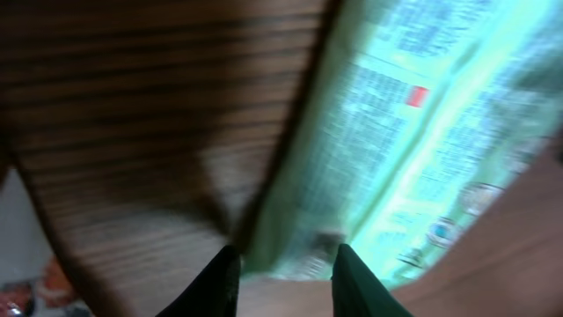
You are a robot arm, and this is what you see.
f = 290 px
Is the green packet seen at (433, 114) at a distance of less than 5 cm from the tips of the gripper fingers?
No
